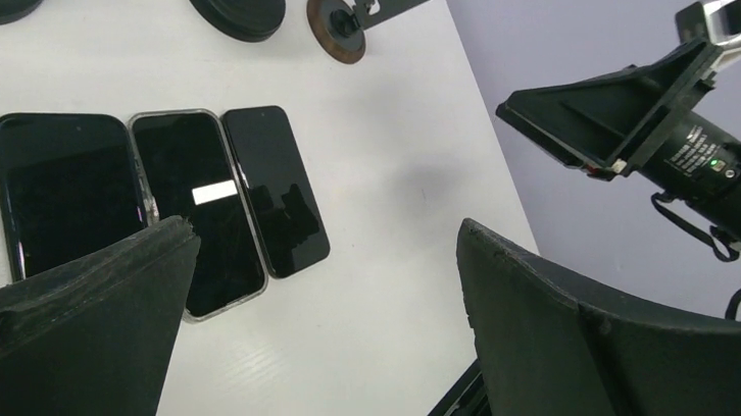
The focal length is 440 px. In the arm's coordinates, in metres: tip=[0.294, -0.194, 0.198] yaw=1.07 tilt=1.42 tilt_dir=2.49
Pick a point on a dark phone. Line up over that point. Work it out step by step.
Dark phone: pixel (183, 151)
Where the gripper would land: (117, 301)
Error right in the image ≈ 0.019 m
Error up in the image ≈ 0.109 m
Image right, in the arm's axes = (cos(yaw), sin(yaw)) = (cos(1.07), sin(1.07)) = (0.480, 0.877)
Image up, in the arm's axes = (-sin(yaw), cos(yaw)) = (-0.877, 0.480)
Move = error right · image right + error up · image up = 0.019 · (0.480, 0.877) + 0.109 · (-0.877, 0.480) = (-0.086, 0.069) m
Goal = tip + move = (0.294, -0.194) + (-0.086, 0.069) = (0.208, -0.125) m
Length of the move = √((-0.086)² + 0.069²) = 0.110 m
Lined up to begin with (within 0.02 m)? 0.110 ≥ 0.02, so no
